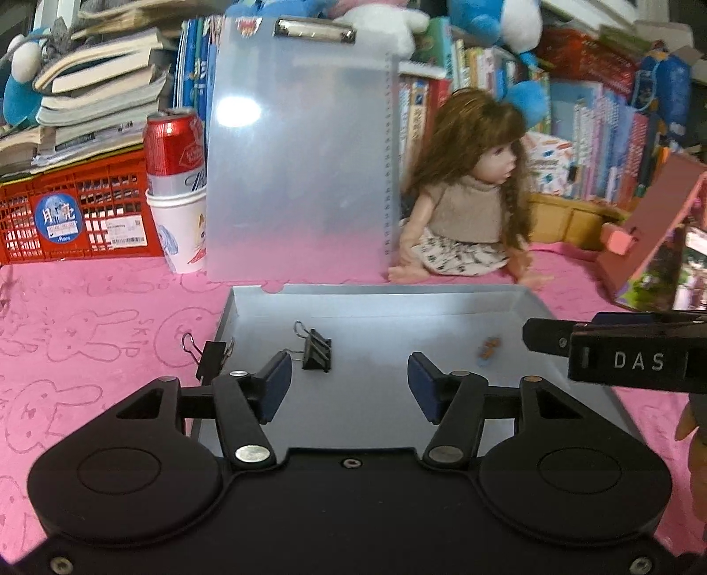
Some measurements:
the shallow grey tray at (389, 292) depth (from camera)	30.7 centimeters
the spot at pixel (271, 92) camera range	32.7 centimeters
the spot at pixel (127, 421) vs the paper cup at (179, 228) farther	the paper cup at (179, 228)
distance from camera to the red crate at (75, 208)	33.1 centimeters
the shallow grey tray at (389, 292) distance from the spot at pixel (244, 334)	13.7 centimeters
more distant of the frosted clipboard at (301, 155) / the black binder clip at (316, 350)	the frosted clipboard
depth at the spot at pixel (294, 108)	33.8 centimeters
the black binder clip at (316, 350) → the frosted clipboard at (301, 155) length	21.9 centimeters
